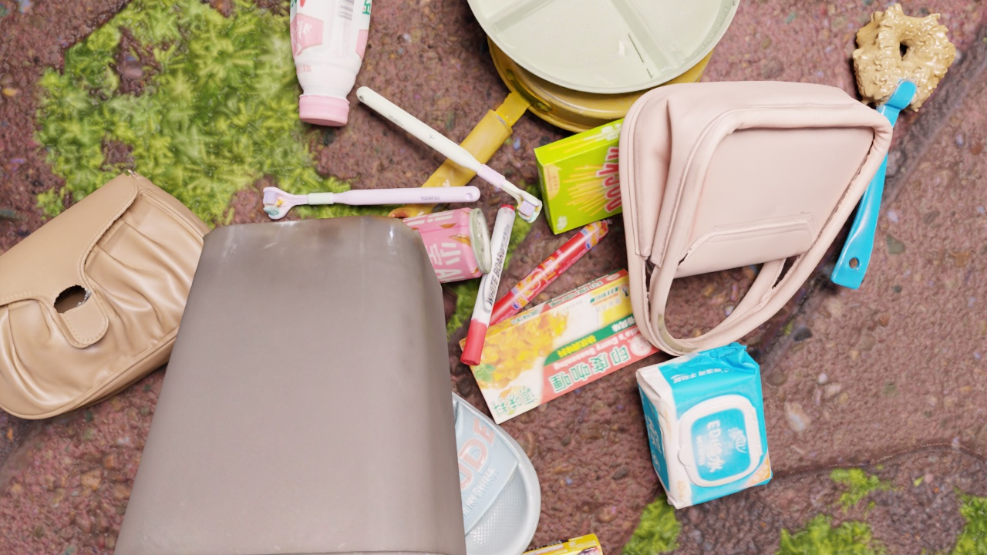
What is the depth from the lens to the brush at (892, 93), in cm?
60.8
